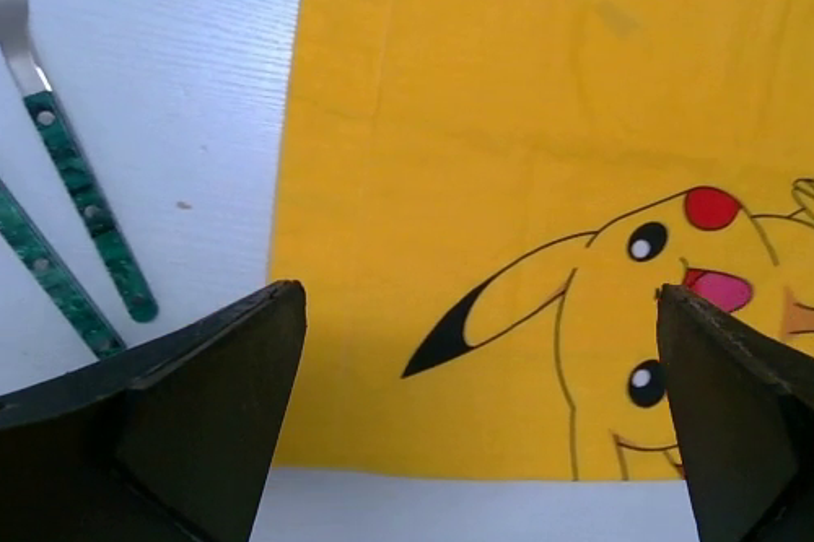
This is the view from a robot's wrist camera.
Query: Would the fork seen at x=131, y=272 remain out ahead of the end effector after it moves 4 centimetres forward?
Result: yes
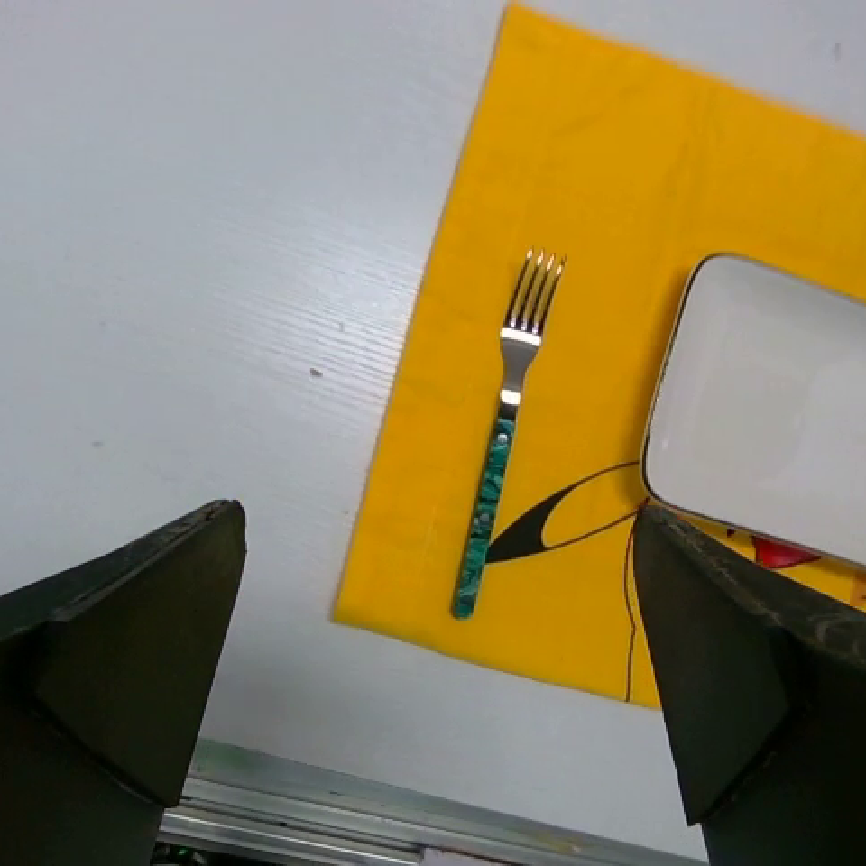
Query: Would the yellow cloth seen at x=612, y=157 remain out ahead of the end effector after it moves 20 centimetres forward?
Result: yes
